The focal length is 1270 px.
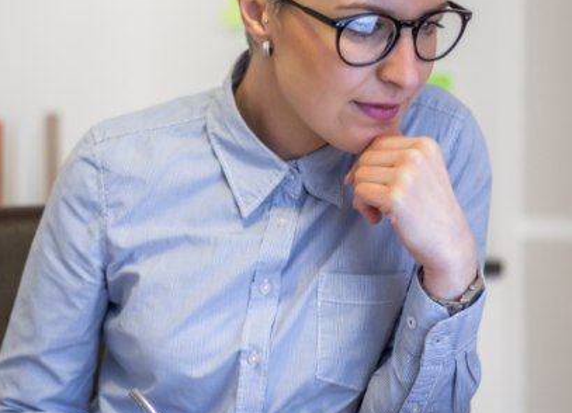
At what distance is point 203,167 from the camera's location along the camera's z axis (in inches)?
61.2

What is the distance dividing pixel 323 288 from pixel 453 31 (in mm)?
1702

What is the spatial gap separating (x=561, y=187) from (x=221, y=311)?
1.76 metres

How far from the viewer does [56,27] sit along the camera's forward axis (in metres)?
3.21

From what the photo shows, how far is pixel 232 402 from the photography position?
1.46 metres

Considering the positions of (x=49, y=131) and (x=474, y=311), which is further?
(x=49, y=131)

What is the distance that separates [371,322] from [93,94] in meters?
1.86

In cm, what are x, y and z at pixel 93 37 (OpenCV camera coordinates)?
(-49, -43, 322)

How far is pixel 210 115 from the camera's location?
159cm

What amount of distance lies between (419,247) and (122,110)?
6.44 feet

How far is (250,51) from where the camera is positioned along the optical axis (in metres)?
1.63

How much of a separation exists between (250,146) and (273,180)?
51mm

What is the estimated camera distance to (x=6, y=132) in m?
3.21

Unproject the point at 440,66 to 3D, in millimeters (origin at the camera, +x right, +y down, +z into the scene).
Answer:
(388, -351, 3204)

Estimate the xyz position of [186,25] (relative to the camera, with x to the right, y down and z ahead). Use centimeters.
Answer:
(-25, -46, 321)

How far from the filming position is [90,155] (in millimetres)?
1563

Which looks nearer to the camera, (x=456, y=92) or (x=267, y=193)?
(x=267, y=193)

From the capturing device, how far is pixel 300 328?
1.48 meters

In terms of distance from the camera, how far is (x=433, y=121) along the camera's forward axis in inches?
61.5

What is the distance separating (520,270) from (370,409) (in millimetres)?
1819

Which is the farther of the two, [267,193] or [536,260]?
[536,260]
